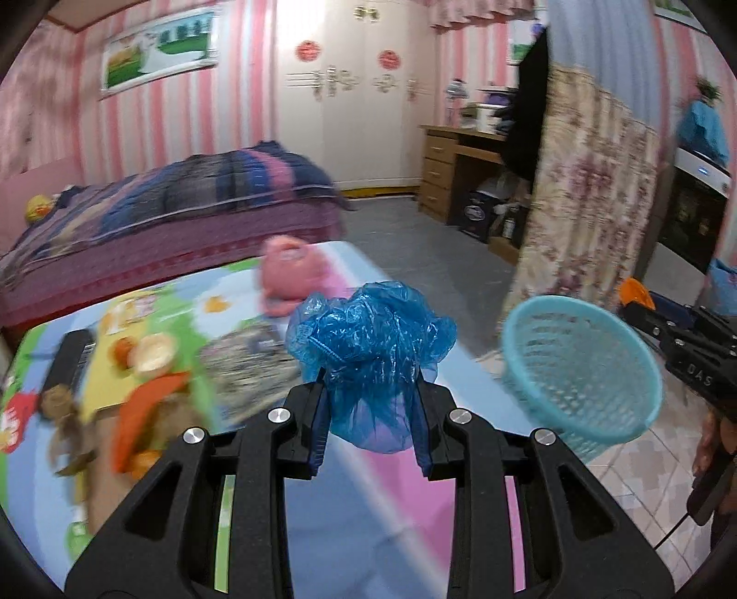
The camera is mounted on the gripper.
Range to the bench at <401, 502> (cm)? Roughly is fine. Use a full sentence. Measured from the camera, the bench at <401, 502> is 17 centimetres away.
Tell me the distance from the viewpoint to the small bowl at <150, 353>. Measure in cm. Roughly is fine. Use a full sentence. The estimated depth of the small bowl at <150, 353> from the camera is 26 centimetres.
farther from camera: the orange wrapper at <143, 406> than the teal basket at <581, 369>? No.
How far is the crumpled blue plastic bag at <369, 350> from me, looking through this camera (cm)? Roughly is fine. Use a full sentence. The depth of the crumpled blue plastic bag at <369, 350> is 10 centimetres.
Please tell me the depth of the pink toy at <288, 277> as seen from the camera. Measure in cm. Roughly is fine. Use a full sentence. The pink toy at <288, 277> is at a depth of 33 centimetres.
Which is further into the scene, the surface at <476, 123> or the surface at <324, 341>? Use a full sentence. Of the surface at <476, 123> and the surface at <324, 341>, the one with the larger depth is the surface at <476, 123>.
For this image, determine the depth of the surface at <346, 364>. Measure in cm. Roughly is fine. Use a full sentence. The estimated depth of the surface at <346, 364> from the camera is 10 centimetres.
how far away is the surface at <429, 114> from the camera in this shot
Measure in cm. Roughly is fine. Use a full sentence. From where the picture was taken, the surface at <429, 114> is about 241 centimetres away.
